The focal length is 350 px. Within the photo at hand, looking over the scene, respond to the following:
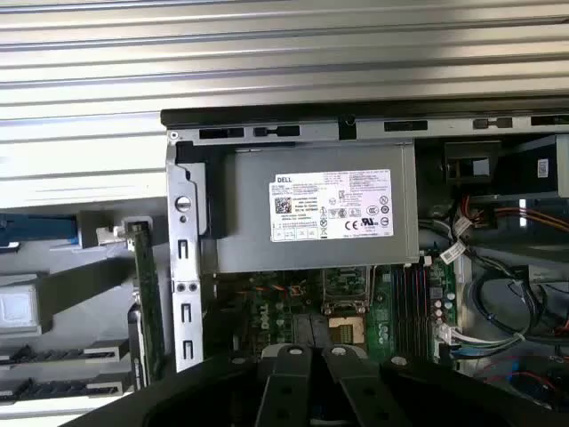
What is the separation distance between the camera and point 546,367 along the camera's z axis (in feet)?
1.208

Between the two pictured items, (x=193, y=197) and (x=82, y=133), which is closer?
(x=193, y=197)

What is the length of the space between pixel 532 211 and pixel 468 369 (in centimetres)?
18.3

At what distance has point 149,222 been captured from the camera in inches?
13.28

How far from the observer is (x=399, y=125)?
0.213m

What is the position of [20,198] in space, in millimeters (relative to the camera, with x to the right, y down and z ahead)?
(-287, -20, 377)

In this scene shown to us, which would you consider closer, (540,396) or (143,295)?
(143,295)

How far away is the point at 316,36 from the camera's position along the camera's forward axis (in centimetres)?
37.3

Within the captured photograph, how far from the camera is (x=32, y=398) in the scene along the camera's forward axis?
360 millimetres

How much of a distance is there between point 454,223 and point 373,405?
0.976 feet

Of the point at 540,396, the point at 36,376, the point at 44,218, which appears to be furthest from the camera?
the point at 36,376

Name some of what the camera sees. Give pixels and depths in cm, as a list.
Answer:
- green card (144,294): 30.7 cm

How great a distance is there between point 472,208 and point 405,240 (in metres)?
0.168

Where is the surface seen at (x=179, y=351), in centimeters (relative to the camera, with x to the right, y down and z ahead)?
(-6.3, 8.0, 20.8)

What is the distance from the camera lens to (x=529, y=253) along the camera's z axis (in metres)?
0.291

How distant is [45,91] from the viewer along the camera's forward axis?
1.230ft

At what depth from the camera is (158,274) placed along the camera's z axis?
37.3cm

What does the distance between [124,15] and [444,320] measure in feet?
1.532
